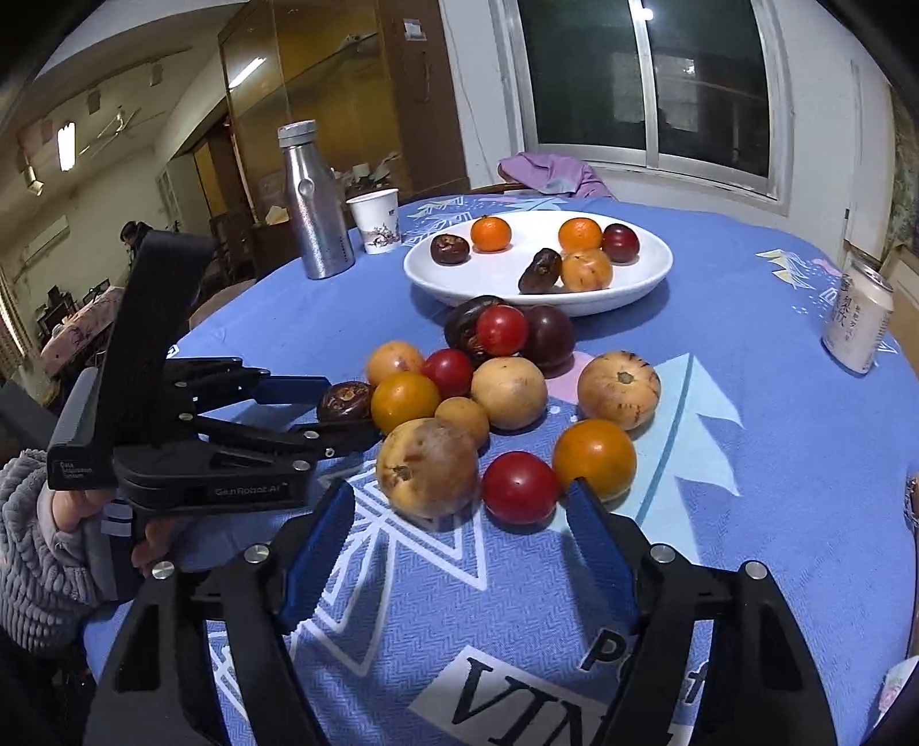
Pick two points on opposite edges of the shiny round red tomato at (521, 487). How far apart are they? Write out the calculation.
Physical size ≈ 3.2 cm
Edge pixels: (521, 451), (521, 527)
Size in pixels = 527 − 451 = 76 px
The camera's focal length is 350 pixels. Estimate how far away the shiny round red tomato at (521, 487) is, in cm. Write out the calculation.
Depth = focal length × physical size ÷ size in pixels = 350 × 3.2 ÷ 76 = 14.7 cm
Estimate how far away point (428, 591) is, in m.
0.131
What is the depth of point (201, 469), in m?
0.103
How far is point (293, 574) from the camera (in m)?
0.068
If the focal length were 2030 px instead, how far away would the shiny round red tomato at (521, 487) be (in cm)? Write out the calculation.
Depth = focal length × physical size ÷ size in pixels = 2030 × 3.2 ÷ 76 = 85.5 cm
